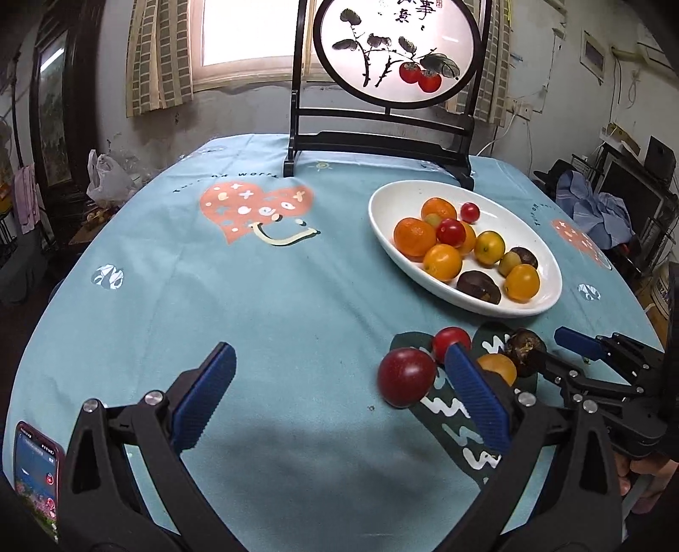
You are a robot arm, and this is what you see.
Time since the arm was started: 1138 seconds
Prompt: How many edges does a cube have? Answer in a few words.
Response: Twelve edges

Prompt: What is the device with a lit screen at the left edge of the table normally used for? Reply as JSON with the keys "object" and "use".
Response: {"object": "smartphone", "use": "making calls, sending messages and running apps"}

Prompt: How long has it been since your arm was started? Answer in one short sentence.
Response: It has been 1138 seconds since my arm was started.

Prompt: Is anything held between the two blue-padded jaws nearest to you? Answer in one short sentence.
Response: No, the jaws are open and nothing is held between them.

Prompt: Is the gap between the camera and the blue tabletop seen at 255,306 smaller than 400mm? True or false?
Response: true

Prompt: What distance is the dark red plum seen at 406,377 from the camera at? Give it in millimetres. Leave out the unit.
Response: 142

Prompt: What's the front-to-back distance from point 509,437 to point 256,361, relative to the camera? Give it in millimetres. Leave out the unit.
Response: 117

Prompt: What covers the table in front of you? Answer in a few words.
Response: A blue-green printed tablecloth

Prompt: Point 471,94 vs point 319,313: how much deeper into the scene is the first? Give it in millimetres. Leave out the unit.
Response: 169

